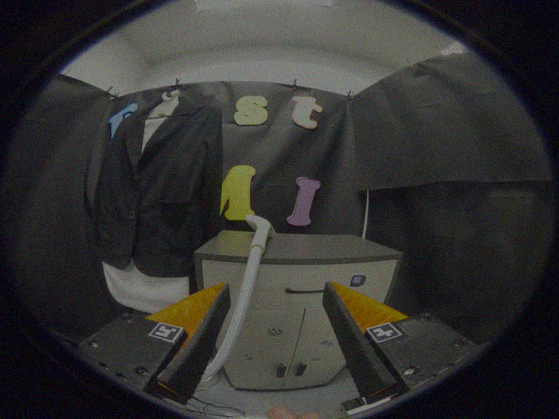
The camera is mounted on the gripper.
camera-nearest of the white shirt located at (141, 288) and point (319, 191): the white shirt located at (141, 288)
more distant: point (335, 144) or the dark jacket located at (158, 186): point (335, 144)
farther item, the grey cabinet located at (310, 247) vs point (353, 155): point (353, 155)
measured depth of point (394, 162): 0.741 meters
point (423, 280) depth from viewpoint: 0.593 meters
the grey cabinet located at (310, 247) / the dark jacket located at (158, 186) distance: 0.454 meters
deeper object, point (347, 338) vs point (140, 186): point (140, 186)
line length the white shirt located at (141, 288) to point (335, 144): 1.210 meters
